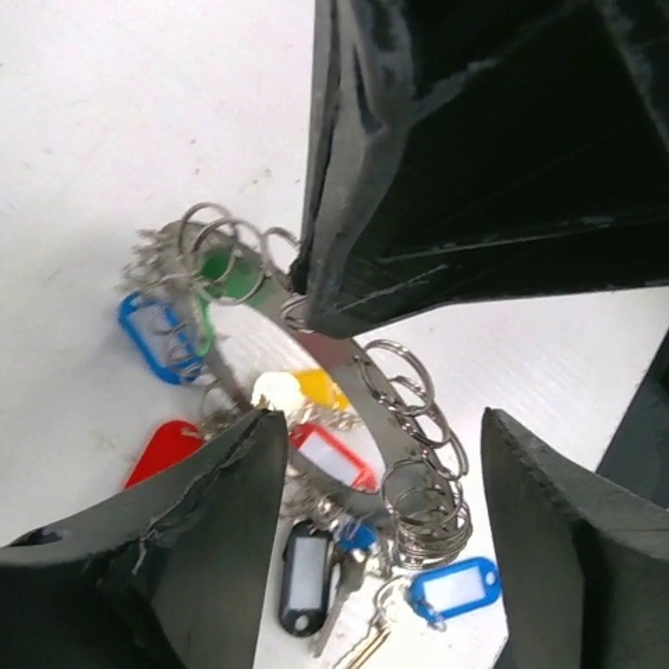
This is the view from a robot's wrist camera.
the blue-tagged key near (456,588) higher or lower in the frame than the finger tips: lower
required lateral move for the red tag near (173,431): left
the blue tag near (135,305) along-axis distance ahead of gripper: 11.1 cm
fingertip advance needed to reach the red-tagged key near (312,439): 6.6 cm
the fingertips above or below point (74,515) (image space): above
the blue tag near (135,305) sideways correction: 11.7 cm left
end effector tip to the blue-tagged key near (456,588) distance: 17.9 cm
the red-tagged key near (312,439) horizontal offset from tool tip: 3.5 cm left
